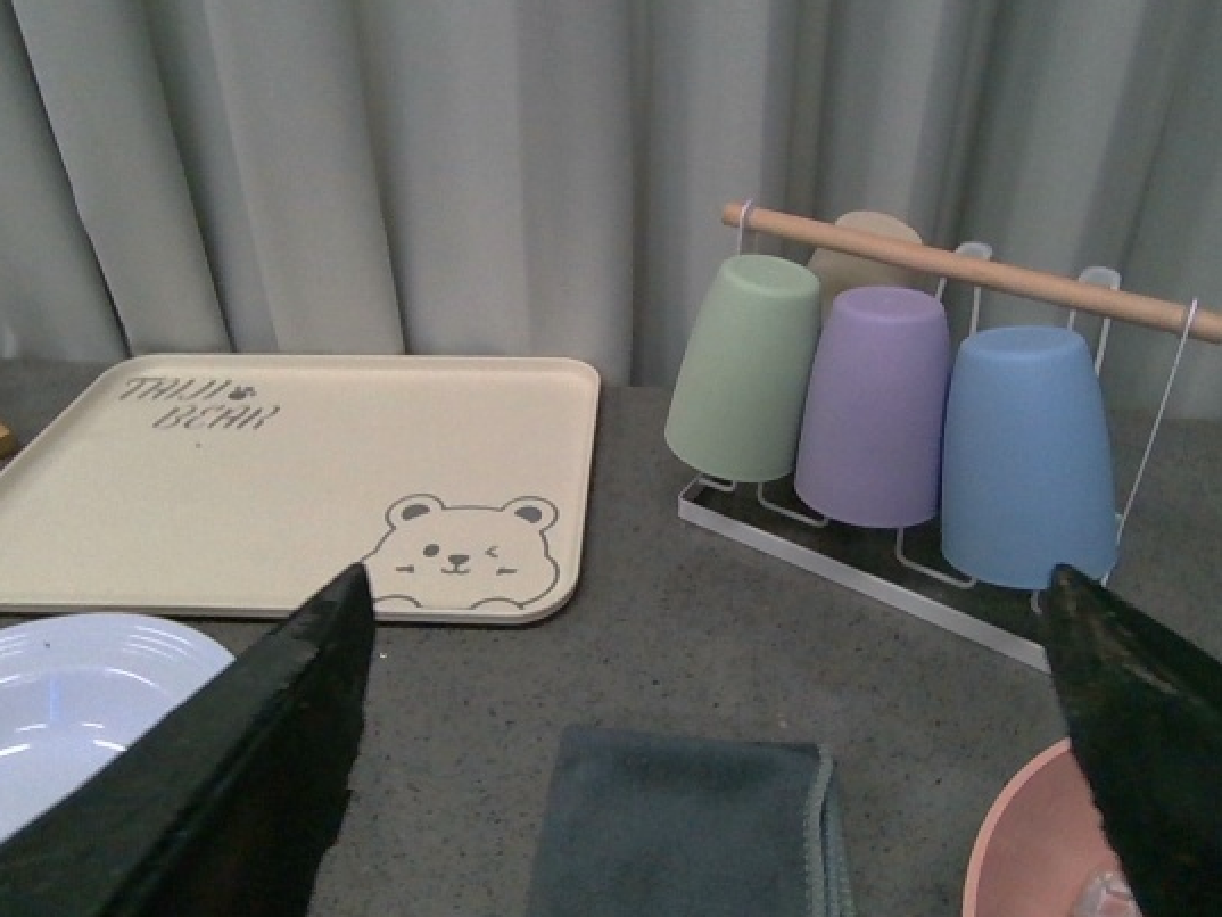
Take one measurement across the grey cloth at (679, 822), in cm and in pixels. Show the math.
Real size: about 12.0 cm
Opposite edges: (542, 822), (840, 822)
Size in the image = 840 - 542 = 298 px
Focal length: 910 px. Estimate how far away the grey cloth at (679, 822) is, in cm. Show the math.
Depth = focal length * real size / size in the image = 910 * 12.0 / 298 = 36.6 cm
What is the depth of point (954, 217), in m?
0.662
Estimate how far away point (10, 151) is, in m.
0.631
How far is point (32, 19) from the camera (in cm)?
56.4
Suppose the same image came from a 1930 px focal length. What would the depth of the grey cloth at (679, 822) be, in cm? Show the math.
Depth = focal length * real size / size in the image = 1930 * 12.0 / 298 = 77.7 cm
